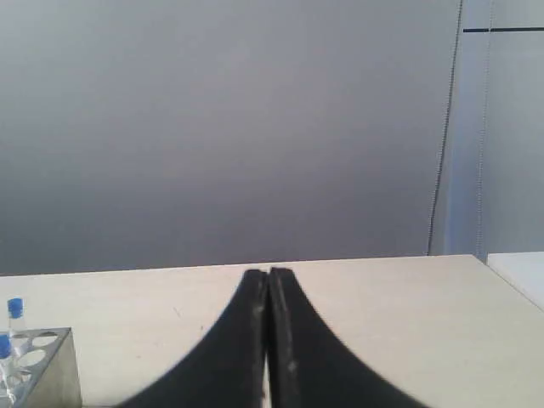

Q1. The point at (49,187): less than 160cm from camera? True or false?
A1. true

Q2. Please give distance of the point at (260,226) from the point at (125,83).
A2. 40.8cm

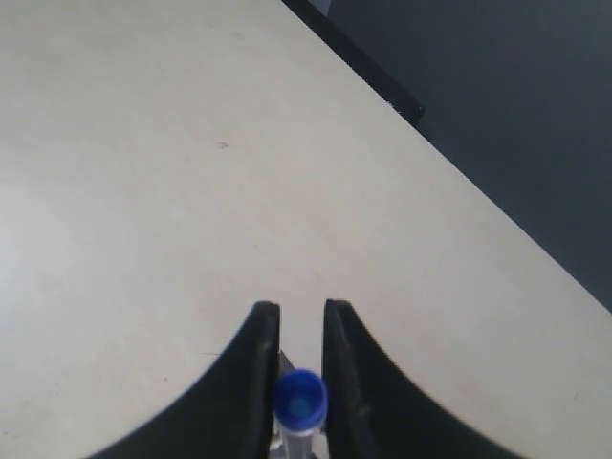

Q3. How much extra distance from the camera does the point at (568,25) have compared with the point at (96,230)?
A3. 26.5cm

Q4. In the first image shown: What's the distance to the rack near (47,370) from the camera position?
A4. 34.9cm

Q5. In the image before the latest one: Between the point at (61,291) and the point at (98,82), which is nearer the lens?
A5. the point at (61,291)

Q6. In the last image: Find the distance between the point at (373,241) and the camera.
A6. 37.2cm

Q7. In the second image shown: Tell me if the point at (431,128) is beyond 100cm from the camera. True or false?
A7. false

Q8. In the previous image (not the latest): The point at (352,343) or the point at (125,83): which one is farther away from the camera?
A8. the point at (125,83)

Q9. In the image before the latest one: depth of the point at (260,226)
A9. 93.5cm

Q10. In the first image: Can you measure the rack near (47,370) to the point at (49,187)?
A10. 63.6cm

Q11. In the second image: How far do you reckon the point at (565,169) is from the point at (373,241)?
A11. 40.9cm

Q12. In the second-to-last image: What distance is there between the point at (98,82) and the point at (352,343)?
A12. 68.1cm

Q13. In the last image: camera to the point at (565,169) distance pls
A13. 64.2cm

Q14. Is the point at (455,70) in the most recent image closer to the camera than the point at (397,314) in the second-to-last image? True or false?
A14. false

